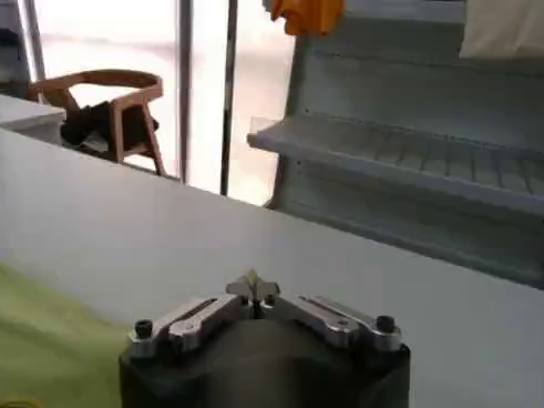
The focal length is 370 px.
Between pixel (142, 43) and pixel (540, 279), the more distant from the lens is pixel (142, 43).
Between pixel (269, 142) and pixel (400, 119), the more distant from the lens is pixel (400, 119).
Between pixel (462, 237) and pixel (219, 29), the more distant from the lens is pixel (219, 29).
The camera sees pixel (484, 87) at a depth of 1.11 m.
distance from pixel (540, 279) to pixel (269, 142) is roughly 0.92 m
